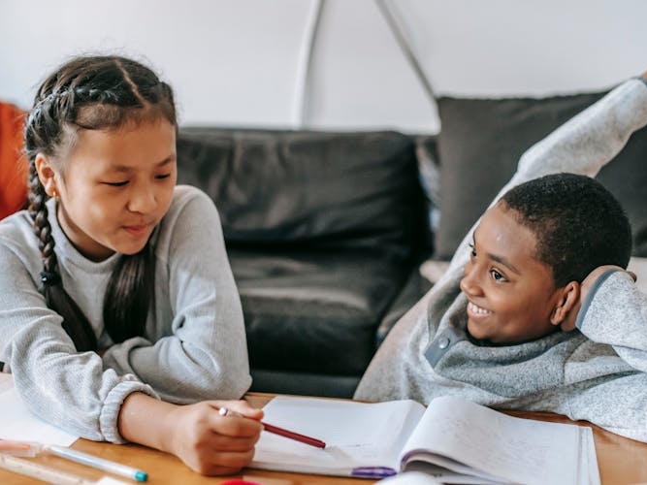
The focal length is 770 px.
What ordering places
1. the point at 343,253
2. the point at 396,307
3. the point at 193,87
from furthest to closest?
the point at 193,87 → the point at 343,253 → the point at 396,307

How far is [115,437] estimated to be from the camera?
0.95m

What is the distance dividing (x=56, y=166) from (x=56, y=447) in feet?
1.43

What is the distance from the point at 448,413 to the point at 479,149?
1276mm

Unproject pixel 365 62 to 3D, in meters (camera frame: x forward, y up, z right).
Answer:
(2.56, 0.60, 0.14)

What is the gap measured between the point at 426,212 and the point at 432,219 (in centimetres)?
3

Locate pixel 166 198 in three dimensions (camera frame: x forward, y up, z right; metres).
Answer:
(1.13, 0.07, -0.23)

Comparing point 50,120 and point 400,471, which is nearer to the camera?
point 400,471

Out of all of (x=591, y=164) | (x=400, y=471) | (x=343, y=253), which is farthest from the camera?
(x=343, y=253)

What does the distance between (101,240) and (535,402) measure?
689 mm

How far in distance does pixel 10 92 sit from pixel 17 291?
2048 mm

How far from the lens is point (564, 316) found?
1.07 meters

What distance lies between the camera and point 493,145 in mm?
2102

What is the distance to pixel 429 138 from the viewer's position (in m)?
2.32

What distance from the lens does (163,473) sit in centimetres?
88

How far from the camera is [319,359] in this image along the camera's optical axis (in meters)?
1.77

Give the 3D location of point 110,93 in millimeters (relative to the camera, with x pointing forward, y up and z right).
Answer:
(1095, 212, -304)

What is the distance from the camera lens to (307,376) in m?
1.79

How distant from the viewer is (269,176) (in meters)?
2.31

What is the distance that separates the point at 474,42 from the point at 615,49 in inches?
16.8

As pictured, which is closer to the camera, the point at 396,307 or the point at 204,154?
the point at 396,307

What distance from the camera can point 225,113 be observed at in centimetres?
273

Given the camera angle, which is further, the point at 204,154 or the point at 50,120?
the point at 204,154
